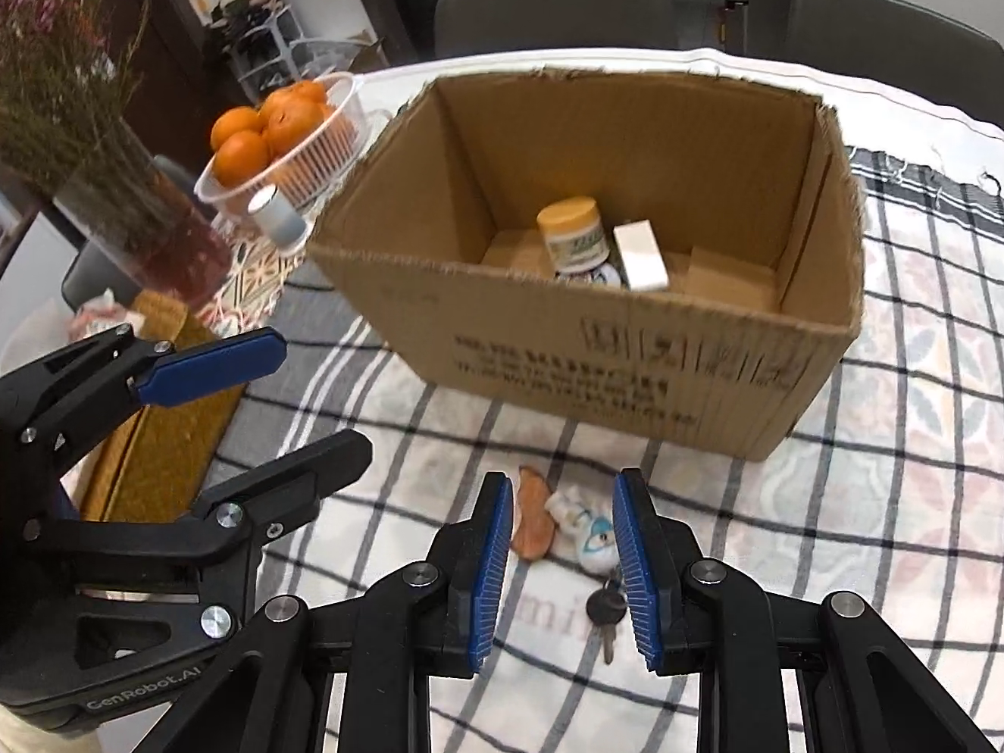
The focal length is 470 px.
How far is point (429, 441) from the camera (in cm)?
29.8
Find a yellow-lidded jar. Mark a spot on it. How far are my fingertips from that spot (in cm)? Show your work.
Where the fingertips would meet: pixel (564, 493), depth ≈ 12.9 cm
Yellow-lidded jar: pixel (572, 227), depth ≈ 28.3 cm
Forward = object depth − fingertip depth = 28.3 − 12.9 = 15.4 cm
Right of the fingertips ≈ 0.6 cm
Down from the fingertips ≈ -12.2 cm
Distance = √(forward² + right² + down²) = √(15.4² + 0.6² + (-12.2)²) = 19.7 cm
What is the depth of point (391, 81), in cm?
60.3
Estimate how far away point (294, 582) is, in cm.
26.3
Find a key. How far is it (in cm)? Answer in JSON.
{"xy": [605, 604], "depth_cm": 22.6}
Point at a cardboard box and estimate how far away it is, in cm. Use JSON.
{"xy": [740, 176], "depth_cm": 24.3}
